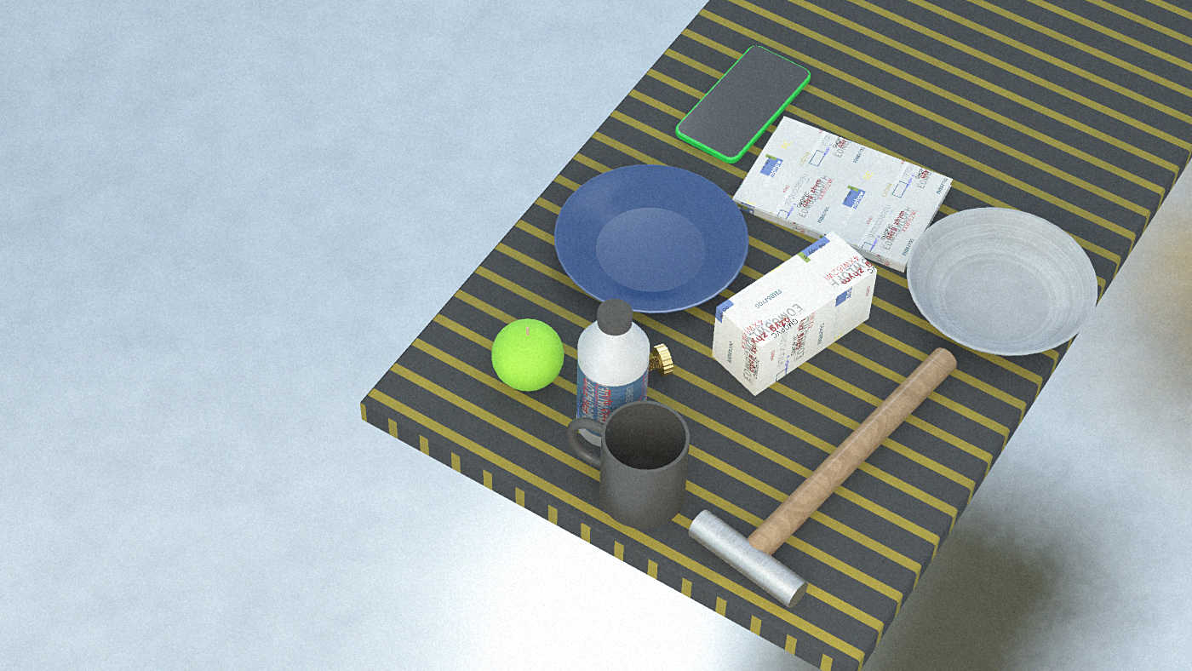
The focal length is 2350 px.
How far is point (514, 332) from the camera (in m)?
2.10
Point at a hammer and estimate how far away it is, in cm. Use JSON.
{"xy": [816, 489], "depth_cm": 204.3}
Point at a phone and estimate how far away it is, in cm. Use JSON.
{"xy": [742, 104], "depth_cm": 234.5}
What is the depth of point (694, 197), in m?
2.26
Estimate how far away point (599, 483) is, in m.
2.05
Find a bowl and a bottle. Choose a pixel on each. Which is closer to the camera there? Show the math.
Bowl: pixel (1002, 281), depth ≈ 221.7 cm
Bottle: pixel (610, 364), depth ≈ 200.7 cm
Compare the depths: 200.7 < 221.7
Answer: bottle
